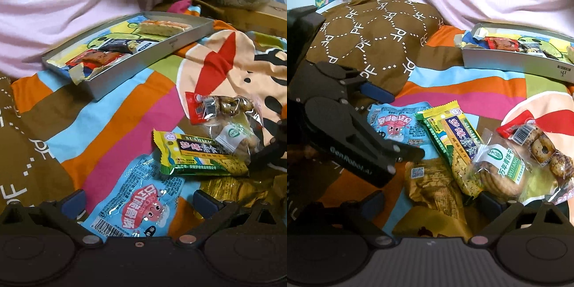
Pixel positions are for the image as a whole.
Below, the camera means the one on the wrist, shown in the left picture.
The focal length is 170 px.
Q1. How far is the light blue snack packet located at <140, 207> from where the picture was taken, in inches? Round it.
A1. ~5 in

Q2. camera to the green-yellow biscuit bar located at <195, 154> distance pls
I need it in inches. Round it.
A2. ~6 in

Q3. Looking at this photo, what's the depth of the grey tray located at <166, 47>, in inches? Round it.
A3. ~10 in

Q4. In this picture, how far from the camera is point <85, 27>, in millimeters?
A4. ~334 mm

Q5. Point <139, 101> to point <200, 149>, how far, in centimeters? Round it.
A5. ~10 cm

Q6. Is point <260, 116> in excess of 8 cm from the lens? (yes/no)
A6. Yes

